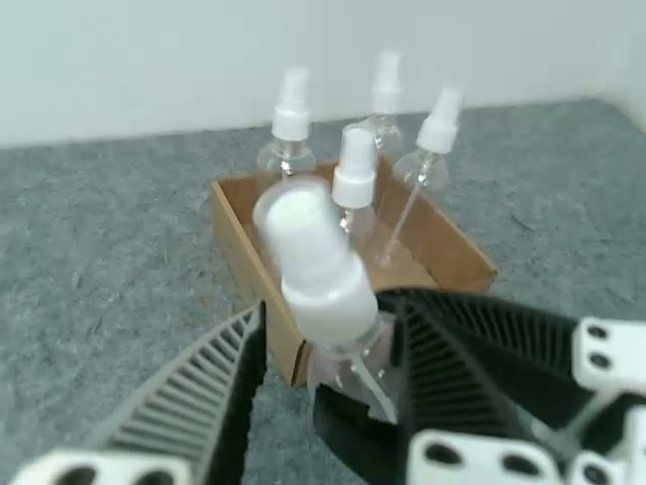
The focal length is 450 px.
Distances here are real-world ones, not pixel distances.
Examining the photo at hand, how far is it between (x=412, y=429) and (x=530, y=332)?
0.063m

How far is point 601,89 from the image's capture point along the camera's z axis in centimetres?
68.7

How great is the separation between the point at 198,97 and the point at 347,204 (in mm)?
267

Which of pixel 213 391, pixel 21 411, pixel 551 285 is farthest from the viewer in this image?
pixel 551 285

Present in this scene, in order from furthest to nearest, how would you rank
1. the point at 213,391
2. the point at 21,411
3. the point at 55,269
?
the point at 55,269 → the point at 21,411 → the point at 213,391

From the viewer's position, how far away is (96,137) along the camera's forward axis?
1.419 ft

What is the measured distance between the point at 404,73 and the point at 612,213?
0.870ft

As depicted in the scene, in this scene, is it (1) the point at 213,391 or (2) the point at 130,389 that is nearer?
(1) the point at 213,391

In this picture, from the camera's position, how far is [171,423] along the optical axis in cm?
8.3

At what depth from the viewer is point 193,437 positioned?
0.265 feet

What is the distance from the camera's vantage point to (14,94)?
0.381 m

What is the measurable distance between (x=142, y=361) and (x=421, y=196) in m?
0.212

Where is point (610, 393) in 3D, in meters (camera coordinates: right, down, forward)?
(0.067, 0.035, 0.106)

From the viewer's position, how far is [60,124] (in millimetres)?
412

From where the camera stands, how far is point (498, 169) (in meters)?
0.485

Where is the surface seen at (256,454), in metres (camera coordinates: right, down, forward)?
(-0.035, 0.113, 0.245)

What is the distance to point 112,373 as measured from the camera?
268 mm

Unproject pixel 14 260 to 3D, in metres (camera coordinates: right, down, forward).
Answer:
(-0.215, 0.012, 0.320)

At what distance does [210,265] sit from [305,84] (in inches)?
5.86

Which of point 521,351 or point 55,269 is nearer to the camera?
point 521,351

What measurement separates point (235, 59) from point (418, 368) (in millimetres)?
410

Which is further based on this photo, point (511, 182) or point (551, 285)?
point (511, 182)

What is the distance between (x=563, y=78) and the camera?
643 mm
